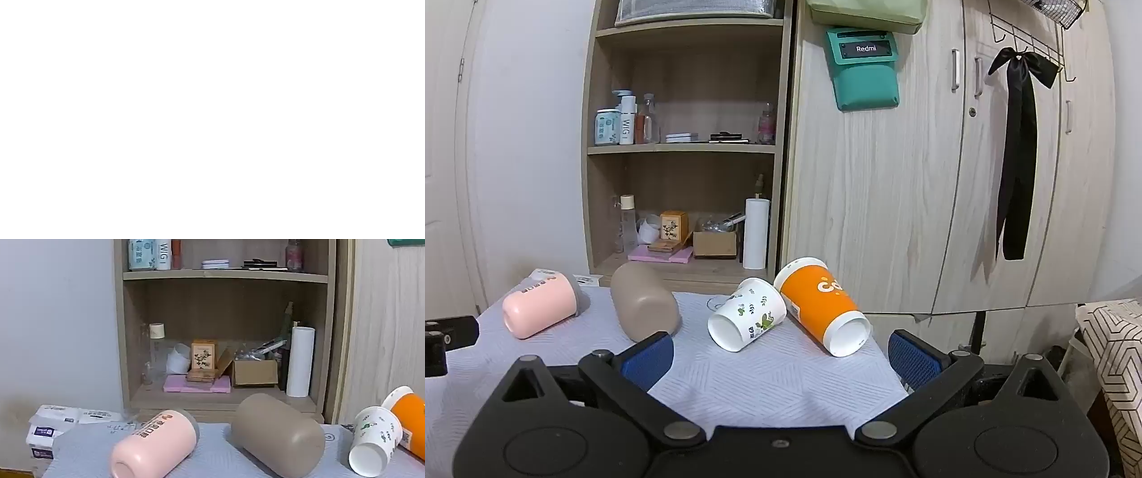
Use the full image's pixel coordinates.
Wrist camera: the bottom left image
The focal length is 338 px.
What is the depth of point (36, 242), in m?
0.99
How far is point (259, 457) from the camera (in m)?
0.39
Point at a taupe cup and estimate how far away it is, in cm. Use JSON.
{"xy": [279, 435], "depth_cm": 36.2}
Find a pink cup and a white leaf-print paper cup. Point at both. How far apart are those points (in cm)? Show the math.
Pink cup: at (155, 456), depth ≈ 34.8 cm
White leaf-print paper cup: at (375, 440), depth ≈ 35.6 cm
Offset in the image plane ≈ 25.6 cm
Depth offset = 35.6 − 34.8 = 0.8 cm
Total distance = √(offset in the image plane² + depth offset²) = √(25.6² + 0.8²) = 25.6 cm
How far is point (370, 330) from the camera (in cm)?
63.4
